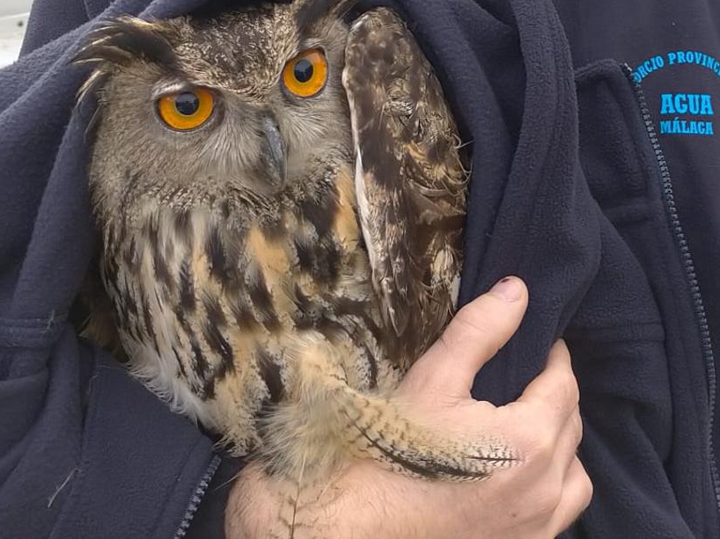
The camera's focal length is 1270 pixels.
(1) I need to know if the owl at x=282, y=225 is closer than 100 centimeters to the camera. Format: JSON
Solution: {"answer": true}
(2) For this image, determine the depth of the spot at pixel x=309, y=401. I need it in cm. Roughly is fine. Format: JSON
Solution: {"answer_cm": 81}
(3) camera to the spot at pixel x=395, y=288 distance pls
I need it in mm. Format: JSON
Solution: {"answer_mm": 813}
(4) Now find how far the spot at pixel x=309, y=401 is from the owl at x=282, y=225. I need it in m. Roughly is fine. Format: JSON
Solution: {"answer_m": 0.12}
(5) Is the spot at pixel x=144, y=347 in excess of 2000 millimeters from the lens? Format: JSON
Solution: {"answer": false}
